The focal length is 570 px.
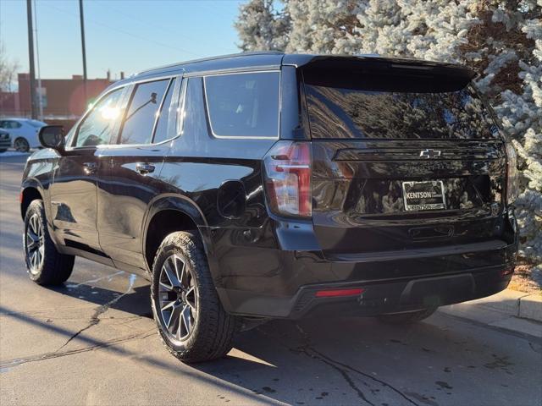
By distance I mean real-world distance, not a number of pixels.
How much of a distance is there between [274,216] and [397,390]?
4.46 feet

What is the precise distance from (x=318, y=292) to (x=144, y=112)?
2.23 m

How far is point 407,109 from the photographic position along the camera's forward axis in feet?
11.4

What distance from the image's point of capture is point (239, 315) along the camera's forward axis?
337cm

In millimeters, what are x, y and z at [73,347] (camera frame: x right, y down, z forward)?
(-1447, 1056, 4184)

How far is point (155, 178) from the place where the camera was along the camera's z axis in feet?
13.0

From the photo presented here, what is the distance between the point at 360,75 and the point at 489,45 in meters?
3.87

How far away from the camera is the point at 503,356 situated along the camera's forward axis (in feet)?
13.6

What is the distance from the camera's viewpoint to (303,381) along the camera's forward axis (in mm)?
3594

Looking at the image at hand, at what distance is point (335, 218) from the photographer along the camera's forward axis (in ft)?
10.1

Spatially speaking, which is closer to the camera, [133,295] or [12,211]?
[133,295]

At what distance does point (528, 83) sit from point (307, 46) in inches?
179

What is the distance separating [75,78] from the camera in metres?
72.6

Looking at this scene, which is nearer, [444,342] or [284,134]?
[284,134]

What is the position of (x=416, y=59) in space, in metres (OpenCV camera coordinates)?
(0.90, -0.89, 3.56)

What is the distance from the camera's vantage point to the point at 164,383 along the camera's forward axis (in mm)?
3568

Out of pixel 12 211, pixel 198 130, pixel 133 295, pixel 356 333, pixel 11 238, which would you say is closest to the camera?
pixel 198 130

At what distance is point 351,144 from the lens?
314cm

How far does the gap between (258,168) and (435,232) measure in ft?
3.60

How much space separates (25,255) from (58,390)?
3.01 m

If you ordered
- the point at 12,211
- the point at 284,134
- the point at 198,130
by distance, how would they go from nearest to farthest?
the point at 284,134, the point at 198,130, the point at 12,211

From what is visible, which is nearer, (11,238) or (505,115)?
(505,115)

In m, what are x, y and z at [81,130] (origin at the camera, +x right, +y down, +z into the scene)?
(-1.76, -0.67, 5.32)
